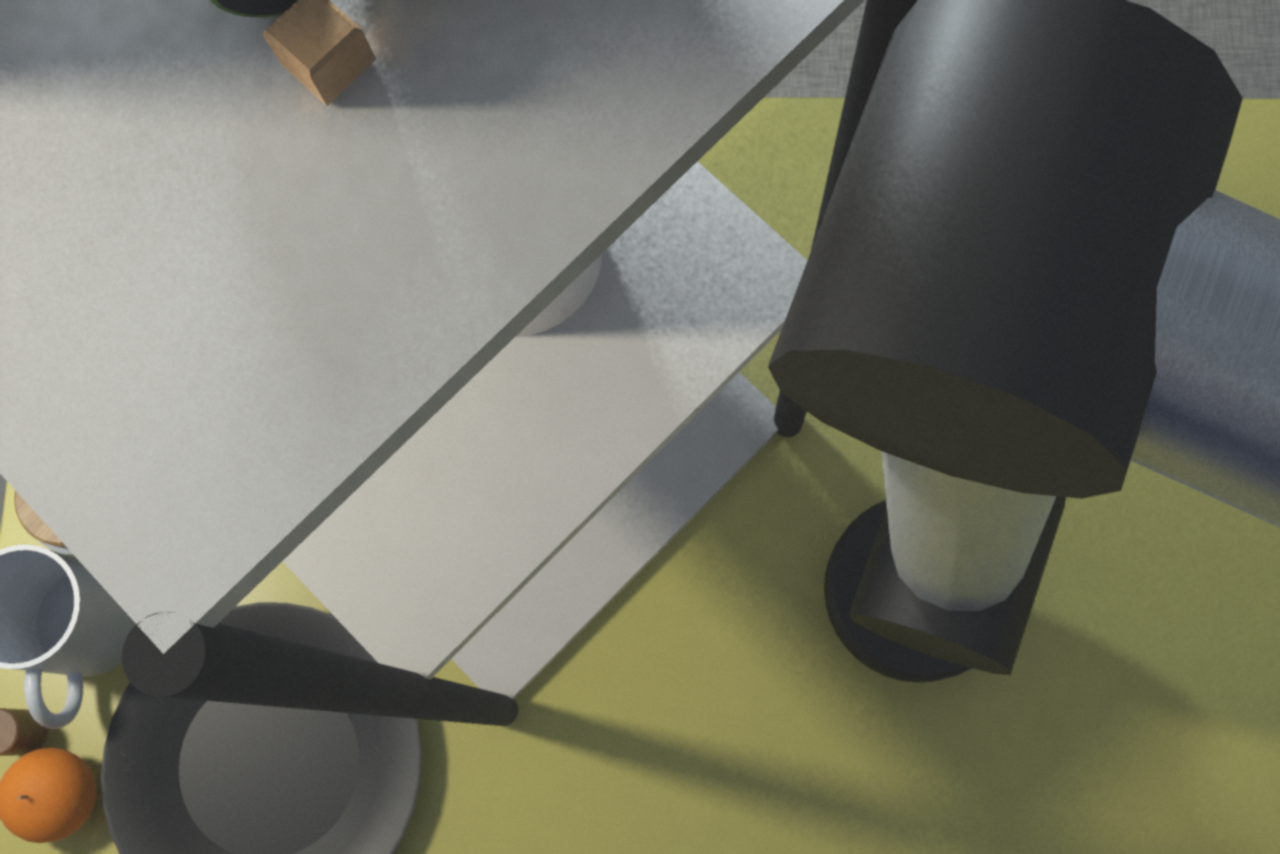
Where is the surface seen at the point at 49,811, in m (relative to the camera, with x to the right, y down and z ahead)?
(-0.382, 0.248, 0.894)

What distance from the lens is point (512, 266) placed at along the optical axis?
36.8 cm

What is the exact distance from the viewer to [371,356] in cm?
36.4

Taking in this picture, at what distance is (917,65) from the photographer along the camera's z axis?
0.352 meters

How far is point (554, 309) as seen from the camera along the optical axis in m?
0.656

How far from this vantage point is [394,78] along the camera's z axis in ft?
1.252

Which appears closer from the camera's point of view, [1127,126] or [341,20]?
[1127,126]

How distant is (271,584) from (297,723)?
9.9 centimetres

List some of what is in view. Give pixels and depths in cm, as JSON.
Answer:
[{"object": "block", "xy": [320, 47], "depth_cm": 36.4}, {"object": "plate", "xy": [259, 765], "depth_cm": 94.2}]

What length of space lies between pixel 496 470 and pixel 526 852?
37.2 cm

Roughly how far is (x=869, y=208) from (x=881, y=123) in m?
0.027

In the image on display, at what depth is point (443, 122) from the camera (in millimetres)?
378

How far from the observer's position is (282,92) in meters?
0.382

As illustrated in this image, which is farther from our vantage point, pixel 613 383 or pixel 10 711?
pixel 10 711

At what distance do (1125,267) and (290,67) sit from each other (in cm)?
22.3

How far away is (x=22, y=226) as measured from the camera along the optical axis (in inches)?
14.82

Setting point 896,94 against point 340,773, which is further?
point 340,773

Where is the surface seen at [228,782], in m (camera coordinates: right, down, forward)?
(-0.280, 0.242, 0.941)
